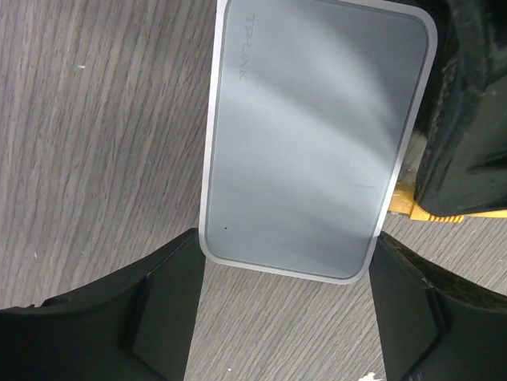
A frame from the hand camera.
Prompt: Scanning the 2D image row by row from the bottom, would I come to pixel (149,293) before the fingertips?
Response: yes

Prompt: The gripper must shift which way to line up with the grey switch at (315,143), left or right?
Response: right

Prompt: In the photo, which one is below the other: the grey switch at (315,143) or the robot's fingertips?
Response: the robot's fingertips

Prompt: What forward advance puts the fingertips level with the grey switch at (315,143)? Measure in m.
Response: approx. 0.008 meters

